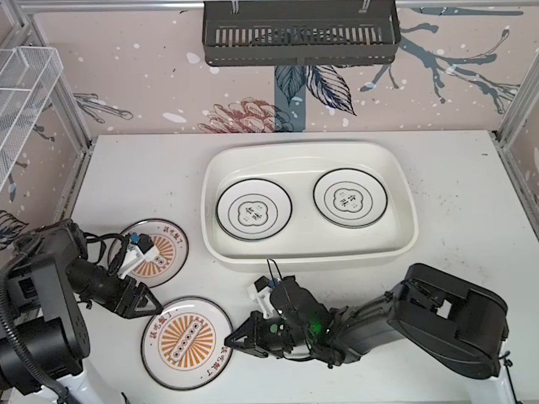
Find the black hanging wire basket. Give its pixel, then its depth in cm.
(271, 32), 108.0 cm
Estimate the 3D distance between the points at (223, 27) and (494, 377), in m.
0.804
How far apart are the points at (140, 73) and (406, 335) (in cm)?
89.0
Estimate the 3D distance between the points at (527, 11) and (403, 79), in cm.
30.2
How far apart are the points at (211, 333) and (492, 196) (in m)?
0.754
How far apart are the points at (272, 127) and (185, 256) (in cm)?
46.4
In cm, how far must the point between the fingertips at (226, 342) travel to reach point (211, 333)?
3.8
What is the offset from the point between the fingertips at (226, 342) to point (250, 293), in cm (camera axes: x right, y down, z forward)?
4.6, -9.3, 1.8
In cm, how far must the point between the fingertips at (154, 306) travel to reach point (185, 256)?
14.3
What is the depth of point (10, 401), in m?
0.817
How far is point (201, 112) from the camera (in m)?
1.220
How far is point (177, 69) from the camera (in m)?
1.122
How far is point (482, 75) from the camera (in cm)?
112.7
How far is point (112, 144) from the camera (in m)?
1.244
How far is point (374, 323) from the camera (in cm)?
59.7
